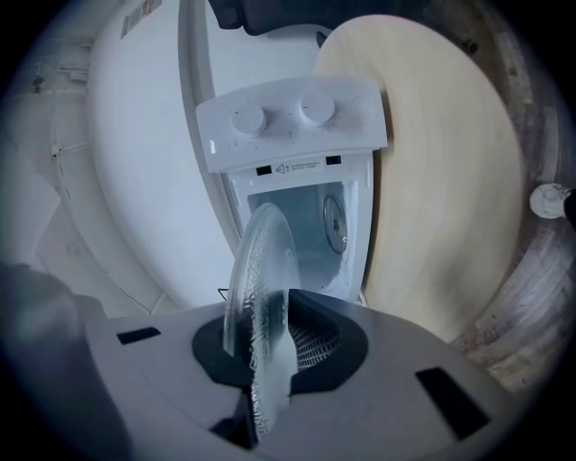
closer to camera (the microwave @ (292, 167) vs the spot at pixel (186, 268)) ... the microwave @ (292, 167)
the spot at pixel (194, 224) camera range ... 38.4 in
the spot at pixel (265, 178) range from camera ... 7.7 in
the spot at pixel (175, 274) distance to camera ... 53.4 in
the spot at pixel (339, 114) camera distance ... 5.0 in
the spot at pixel (366, 153) depth value ... 6.7 in
